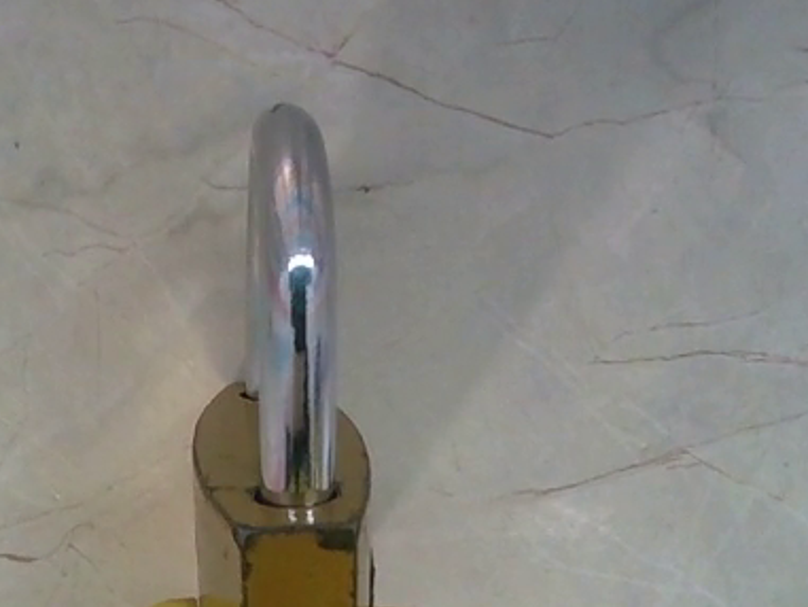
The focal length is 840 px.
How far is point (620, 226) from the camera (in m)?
0.112
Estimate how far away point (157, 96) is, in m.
0.101
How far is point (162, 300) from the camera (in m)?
0.106
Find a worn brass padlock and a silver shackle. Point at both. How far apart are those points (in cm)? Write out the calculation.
Worn brass padlock: at (278, 459), depth ≈ 7.3 cm
Silver shackle: at (289, 353), depth ≈ 7.1 cm
Difference across the image ≈ 0.9 cm
Depth difference = 7.3 − 7.1 = 0.2 cm
Distance = √(difference across the image² + depth difference²) = √(0.9² + 0.2²) = 0.9 cm
